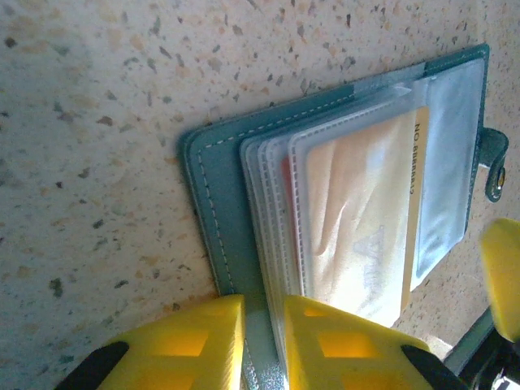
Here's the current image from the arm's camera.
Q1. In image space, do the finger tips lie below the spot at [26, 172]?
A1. Yes.

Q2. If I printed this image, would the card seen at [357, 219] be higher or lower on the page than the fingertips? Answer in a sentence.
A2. The card seen at [357, 219] is higher in the image.

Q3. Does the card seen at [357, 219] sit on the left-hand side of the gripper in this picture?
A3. No

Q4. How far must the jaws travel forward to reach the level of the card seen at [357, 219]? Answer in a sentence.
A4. Looking down the gripper's axis, the fingertips are behind the card seen at [357, 219] by 1.2 cm.

